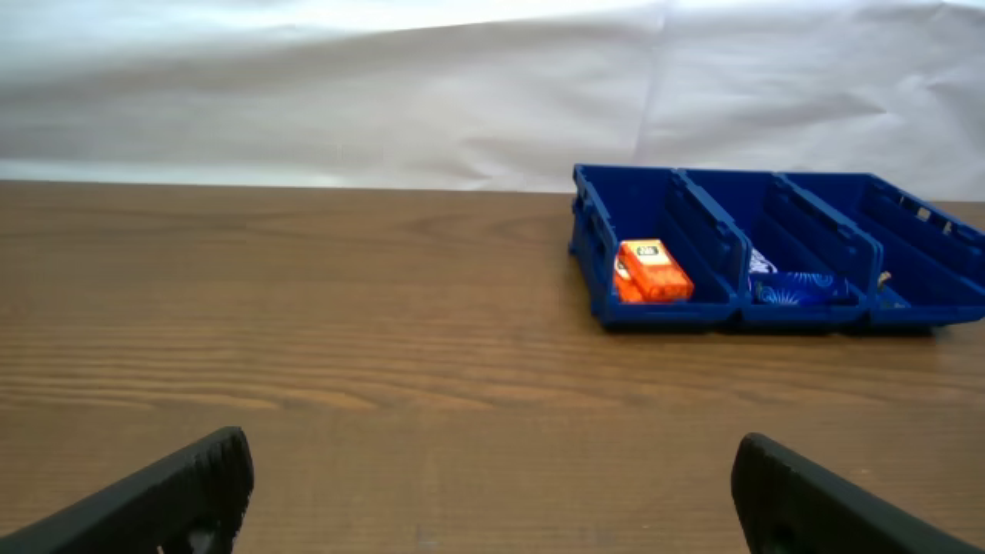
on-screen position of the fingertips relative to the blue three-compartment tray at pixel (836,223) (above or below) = below
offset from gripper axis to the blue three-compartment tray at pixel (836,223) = right by 26 centimeters, then down by 6 centimeters
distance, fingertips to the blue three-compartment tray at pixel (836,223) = 41 centimeters
